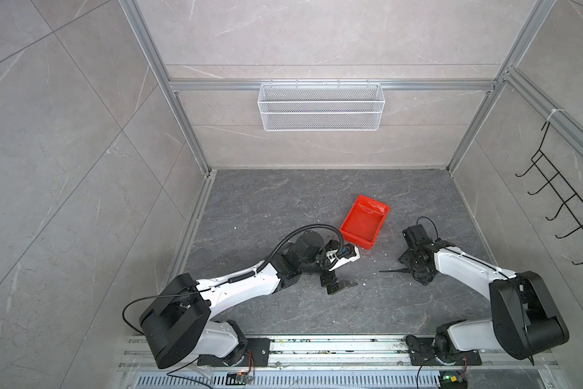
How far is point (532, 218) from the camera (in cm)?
83.5
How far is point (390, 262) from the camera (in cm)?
93.6
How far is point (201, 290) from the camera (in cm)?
45.8
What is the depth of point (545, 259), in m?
0.778
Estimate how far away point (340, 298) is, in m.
0.852
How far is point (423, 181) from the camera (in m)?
1.194
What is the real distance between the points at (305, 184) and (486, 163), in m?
0.756
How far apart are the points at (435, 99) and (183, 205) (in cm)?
110.4
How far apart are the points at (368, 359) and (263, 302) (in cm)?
36.1
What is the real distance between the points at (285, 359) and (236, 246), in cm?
42.0
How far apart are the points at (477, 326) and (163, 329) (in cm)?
61.5
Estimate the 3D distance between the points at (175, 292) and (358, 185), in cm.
87.0
